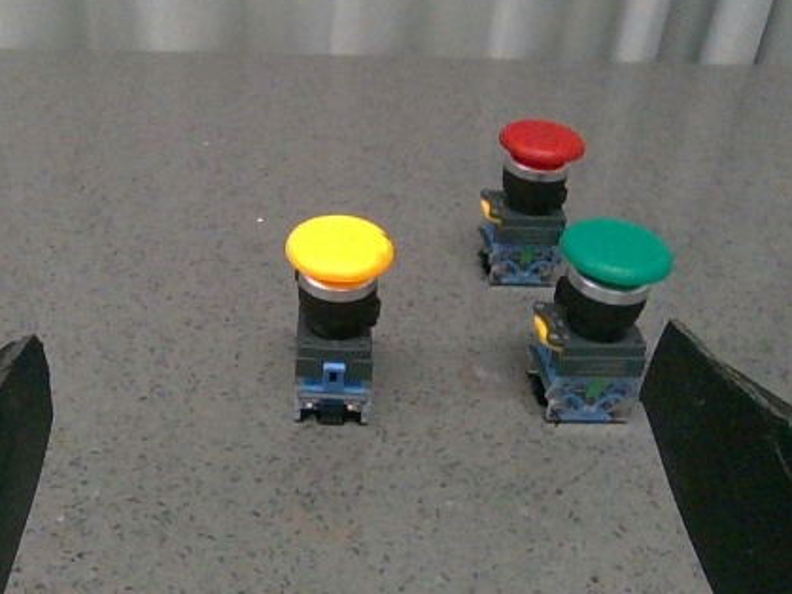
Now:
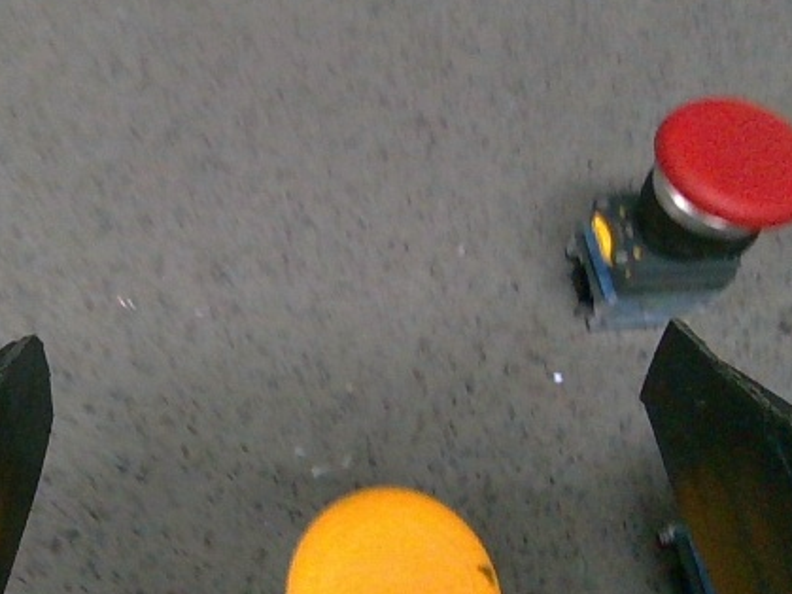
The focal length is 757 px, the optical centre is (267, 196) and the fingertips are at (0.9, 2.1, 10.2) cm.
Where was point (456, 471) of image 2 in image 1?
[398, 338]
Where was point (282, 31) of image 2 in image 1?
[306, 155]
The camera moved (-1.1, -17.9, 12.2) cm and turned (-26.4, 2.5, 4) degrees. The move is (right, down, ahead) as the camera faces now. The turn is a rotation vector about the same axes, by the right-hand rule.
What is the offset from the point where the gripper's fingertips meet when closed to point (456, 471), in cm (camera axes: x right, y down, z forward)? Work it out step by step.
Same point in image 1: (398, 338)
Lens distortion: small
Corrected for the turn = (398, 338) rotated by (26.4, -2.5, -4) degrees = (364, -26)
Shift in y = -26 - 471 = -497 px
Pixels from centre = -26 - 196 = -222 px
Depth = (focal length × move down - pixels from centre × move ahead) / shift = (757 × (-17.9) - (-222) × 12.2) / (-497) = (-13550.3 - (-2708.4)) / (-497) = -10841.9 / (-497) = 21.8 cm
Right of the camera = (x - centre x) × depth / focal length = (456 - 267) × 21.8 / 757 = 5.4 cm
Down from the camera = (y - centre y) × depth / focal length = (471 - 196) × 21.8 / 757 = 7.9 cm
Offset = (right, down, depth) - fingertips = (5.4, 7.9, 21.8) - (0.9, 2.1, 10.2) = (4.5, 5.8, 11.6) cm
Is that point where the fingertips would close? no
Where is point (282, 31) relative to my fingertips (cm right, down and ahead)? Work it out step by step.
Same point in image 1: (306, 155)
Lens distortion: small
Corrected for the turn = (306, 155) rotated by (26.4, -2.5, -4) degrees = (259, -234)
Shift in y = -234 - 31 = -265 px
Pixels from centre = -234 - 196 = -430 px
Depth = (focal length × move down - pixels from centre × move ahead) / shift = (757 × (-17.9) - (-430) × 12.2) / (-265) = (-13550.3 - (-5246)) / (-265) = -8304.3 / (-265) = 31.3 cm
Right of the camera = (x - centre x) × depth / focal length = (282 - 267) × 31.3 / 757 = 0.6 cm
Down from the camera = (y - centre y) × depth / focal length = (31 - 196) × 31.3 / 757 = -6.8 cm
Offset = (right, down, depth) - fingertips = (0.6, -6.8, 31.3) - (0.9, 2.1, 10.2) = (-0.3, -8.9, 21.1) cm
Is that point where the fingertips would close? no
